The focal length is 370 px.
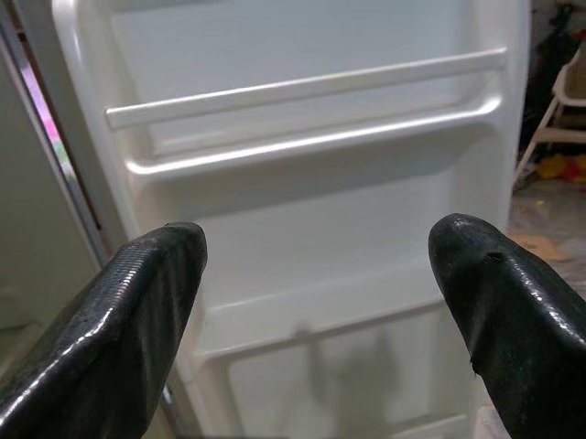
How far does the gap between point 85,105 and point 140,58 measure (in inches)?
2.80

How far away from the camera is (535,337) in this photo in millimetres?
64

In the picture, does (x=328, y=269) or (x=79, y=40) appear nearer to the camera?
(x=79, y=40)

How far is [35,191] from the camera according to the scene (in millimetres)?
337

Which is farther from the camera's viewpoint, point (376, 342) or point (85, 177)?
point (376, 342)

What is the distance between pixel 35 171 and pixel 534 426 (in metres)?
0.389

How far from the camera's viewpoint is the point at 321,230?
16.07 inches

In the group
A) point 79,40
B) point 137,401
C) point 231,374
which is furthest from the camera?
point 231,374

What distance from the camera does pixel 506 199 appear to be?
1.203 feet

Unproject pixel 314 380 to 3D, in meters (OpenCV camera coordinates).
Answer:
(0.024, 0.220, 0.507)

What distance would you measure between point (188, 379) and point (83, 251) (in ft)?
0.539

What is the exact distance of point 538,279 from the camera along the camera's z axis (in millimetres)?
67

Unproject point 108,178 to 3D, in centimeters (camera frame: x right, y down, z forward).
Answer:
(-13.8, -3.0, 27.2)

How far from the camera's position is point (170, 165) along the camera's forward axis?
1.011 ft

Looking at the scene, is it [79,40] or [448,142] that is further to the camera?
[448,142]

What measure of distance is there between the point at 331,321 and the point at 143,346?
0.343 metres

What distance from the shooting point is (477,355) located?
0.080 m

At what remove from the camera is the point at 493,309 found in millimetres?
75

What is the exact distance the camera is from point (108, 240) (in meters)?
0.371

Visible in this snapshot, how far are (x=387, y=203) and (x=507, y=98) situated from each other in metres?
0.148

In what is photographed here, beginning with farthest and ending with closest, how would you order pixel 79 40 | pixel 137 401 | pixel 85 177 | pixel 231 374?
1. pixel 231 374
2. pixel 85 177
3. pixel 79 40
4. pixel 137 401

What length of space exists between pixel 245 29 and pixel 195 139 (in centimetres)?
9.8

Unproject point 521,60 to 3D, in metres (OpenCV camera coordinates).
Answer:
(0.189, -0.134, 0.312)
